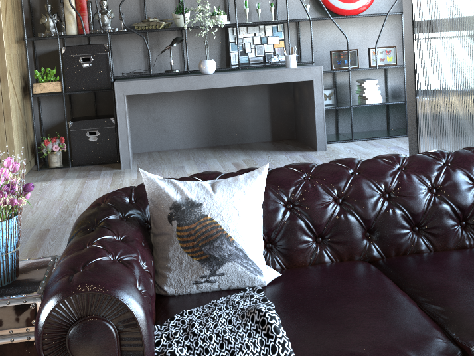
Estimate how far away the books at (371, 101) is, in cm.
668.5
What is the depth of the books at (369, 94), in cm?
668.9
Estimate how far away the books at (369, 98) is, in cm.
668.4
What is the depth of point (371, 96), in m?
6.671
